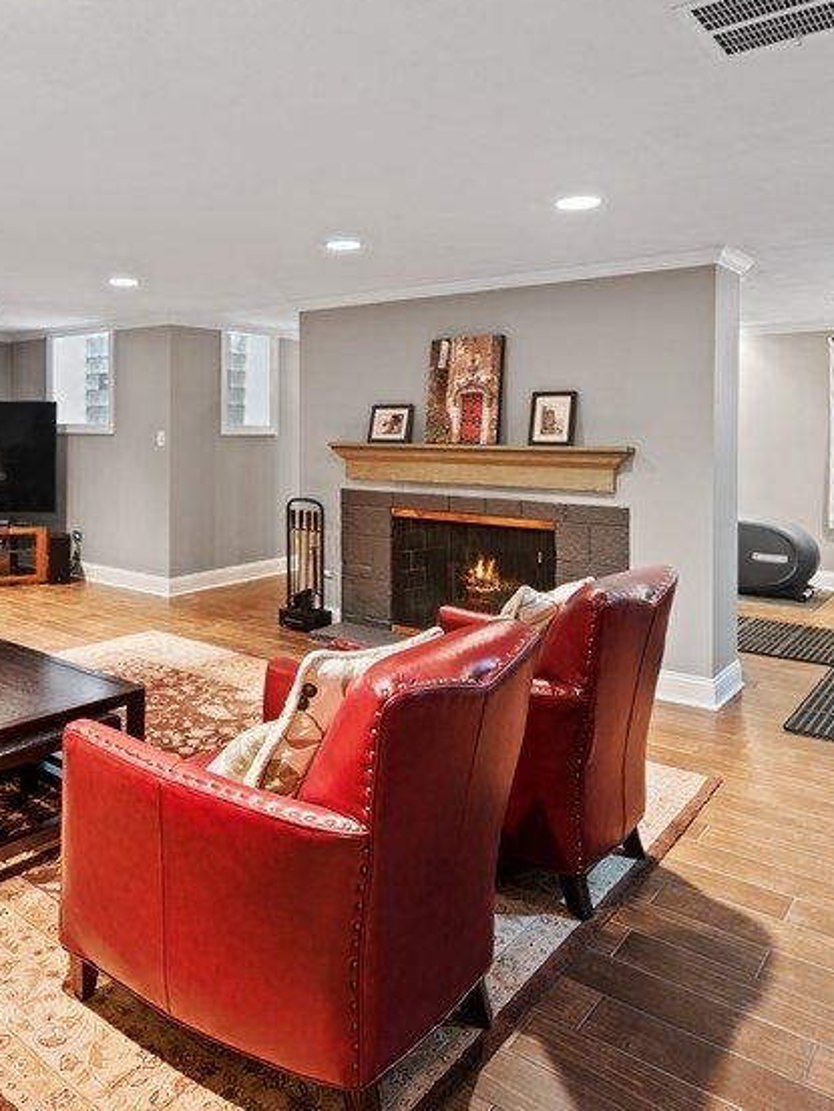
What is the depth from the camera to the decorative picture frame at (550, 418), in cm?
425.4
